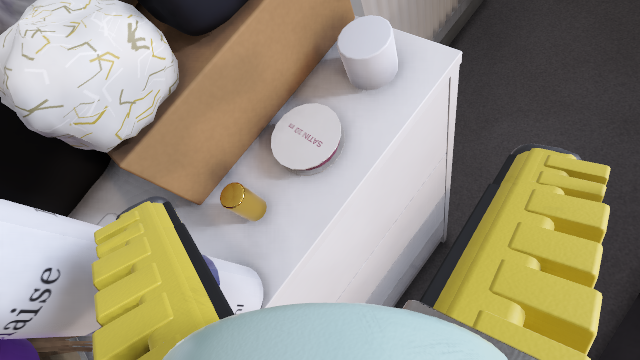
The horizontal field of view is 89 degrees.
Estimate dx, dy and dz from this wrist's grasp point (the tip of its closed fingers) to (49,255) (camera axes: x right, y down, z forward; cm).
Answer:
(-11.0, 1.9, 0.8)

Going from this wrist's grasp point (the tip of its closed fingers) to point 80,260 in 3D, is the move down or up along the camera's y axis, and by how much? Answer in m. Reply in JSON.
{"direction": "down", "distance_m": 0.024}

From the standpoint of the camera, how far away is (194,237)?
0.33 meters

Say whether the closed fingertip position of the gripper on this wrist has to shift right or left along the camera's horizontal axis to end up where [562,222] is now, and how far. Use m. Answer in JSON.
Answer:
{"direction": "right", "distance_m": 0.048}

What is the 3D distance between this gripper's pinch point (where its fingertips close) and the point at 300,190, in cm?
19.3

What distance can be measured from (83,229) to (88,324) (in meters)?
0.04

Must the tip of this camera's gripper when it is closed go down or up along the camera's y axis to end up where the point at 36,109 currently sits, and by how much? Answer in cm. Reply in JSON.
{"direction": "up", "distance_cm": 5.3}

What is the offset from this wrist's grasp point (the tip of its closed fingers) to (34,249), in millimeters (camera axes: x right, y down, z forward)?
(-112, 16, 4)

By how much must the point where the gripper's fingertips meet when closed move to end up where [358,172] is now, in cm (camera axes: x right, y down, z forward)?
(3.0, -1.7, 17.9)

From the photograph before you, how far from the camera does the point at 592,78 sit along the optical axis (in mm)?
1073

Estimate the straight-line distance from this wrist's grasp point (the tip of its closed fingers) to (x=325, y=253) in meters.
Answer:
0.21

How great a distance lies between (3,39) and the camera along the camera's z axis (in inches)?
8.23

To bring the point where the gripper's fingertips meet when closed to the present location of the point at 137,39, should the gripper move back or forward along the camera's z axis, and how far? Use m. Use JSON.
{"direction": "forward", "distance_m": 0.101}

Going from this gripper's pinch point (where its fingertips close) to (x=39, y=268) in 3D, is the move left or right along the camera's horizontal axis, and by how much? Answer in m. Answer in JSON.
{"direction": "left", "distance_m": 0.110}

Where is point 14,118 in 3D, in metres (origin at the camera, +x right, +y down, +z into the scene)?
(-0.298, -0.060, 0.318)

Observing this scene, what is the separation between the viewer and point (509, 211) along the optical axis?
3.02 inches

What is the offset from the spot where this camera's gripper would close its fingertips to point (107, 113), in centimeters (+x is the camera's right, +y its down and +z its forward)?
(-15.0, -5.5, 10.4)

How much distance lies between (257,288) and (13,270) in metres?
0.17

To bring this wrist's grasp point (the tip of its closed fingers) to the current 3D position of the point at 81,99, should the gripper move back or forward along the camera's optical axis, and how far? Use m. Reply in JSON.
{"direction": "forward", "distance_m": 0.088}
